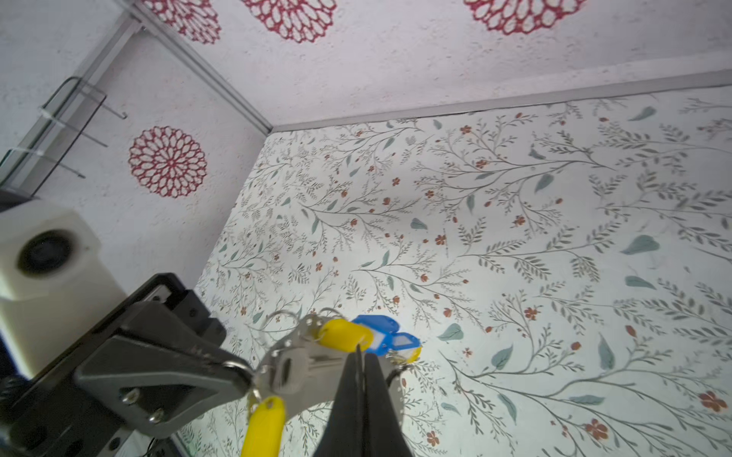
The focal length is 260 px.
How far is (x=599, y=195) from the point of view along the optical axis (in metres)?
0.315

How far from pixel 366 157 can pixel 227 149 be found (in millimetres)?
485

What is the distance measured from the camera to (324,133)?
0.659 metres

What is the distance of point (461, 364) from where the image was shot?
0.319 m

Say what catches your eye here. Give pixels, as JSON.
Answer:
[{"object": "keyring", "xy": [305, 372]}]

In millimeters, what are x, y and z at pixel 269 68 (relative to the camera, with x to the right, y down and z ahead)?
(-227, -346, 614)

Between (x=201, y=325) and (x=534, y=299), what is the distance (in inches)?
13.79

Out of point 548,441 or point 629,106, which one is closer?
point 548,441

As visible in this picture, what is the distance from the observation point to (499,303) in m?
0.324

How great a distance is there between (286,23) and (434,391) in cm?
62.9

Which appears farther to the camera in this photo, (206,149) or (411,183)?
(206,149)

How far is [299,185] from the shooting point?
62.4 centimetres

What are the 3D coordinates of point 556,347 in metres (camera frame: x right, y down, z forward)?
(0.212, 0.130, 0.281)

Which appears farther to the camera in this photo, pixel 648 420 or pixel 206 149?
pixel 206 149

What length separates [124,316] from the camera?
0.505ft

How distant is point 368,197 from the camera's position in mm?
501

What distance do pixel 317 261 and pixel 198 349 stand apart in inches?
14.29

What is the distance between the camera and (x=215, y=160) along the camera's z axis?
2.474 feet
